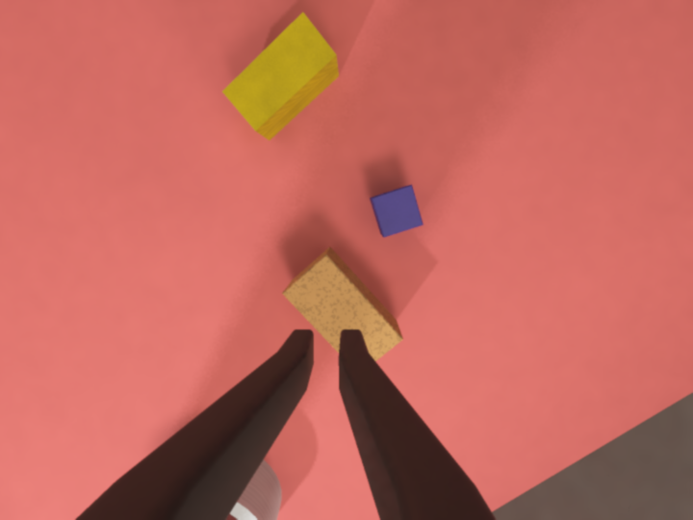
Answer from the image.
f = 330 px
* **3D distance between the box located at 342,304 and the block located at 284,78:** 15.2 cm.
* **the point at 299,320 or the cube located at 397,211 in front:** The cube located at 397,211.
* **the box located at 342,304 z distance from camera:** 22.9 cm.
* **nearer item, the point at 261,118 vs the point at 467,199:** The point at 261,118.
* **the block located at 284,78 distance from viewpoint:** 20.5 cm.
